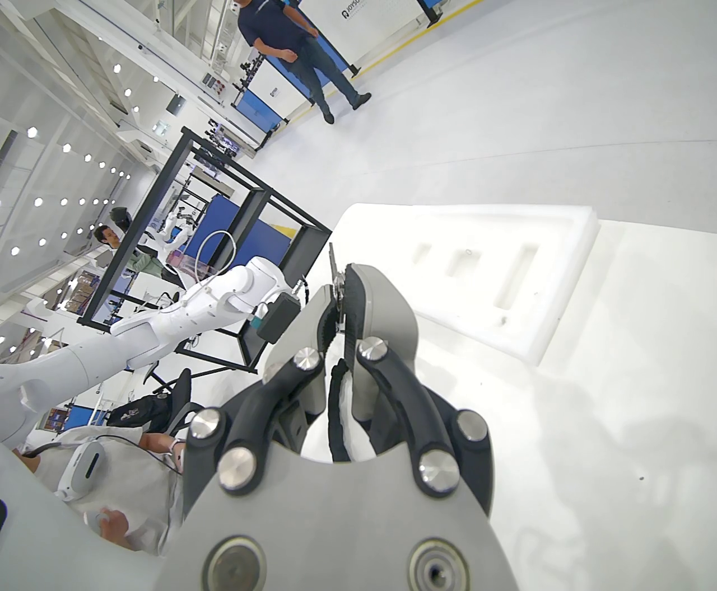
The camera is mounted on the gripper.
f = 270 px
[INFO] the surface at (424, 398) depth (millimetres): 71
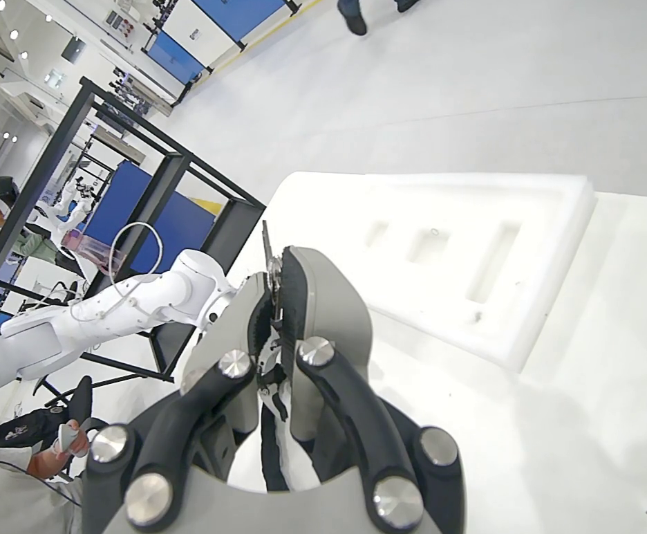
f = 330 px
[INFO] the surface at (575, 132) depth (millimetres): 1034
